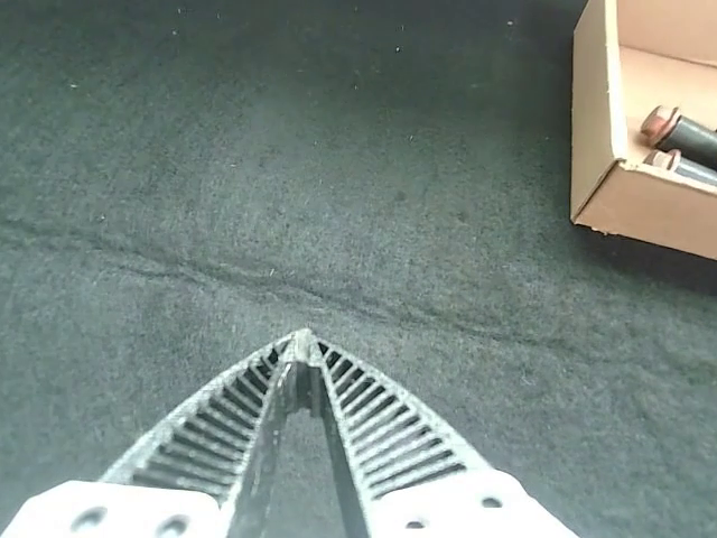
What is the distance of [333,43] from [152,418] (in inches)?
8.12

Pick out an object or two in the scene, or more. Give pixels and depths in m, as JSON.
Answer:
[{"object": "counter", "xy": [281, 168], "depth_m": 0.223}]

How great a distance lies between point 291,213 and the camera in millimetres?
211

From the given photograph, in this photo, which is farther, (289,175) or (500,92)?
(500,92)

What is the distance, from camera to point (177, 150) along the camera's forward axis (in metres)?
0.222

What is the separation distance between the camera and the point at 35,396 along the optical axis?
0.538ft

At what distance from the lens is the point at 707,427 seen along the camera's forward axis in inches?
7.20

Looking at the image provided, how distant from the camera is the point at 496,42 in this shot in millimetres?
287

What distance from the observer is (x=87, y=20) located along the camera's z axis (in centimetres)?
26.0

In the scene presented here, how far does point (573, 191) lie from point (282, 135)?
135mm

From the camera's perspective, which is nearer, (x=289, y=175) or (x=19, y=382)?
(x=19, y=382)

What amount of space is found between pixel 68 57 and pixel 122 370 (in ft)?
0.544

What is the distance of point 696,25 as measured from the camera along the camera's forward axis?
28.9 cm

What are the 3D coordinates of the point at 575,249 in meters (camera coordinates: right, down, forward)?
(0.092, -0.008, 0.217)

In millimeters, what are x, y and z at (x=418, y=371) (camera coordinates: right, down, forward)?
(21, 37, 182)

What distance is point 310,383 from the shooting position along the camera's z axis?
0.118 m

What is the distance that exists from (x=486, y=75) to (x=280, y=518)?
23.2cm
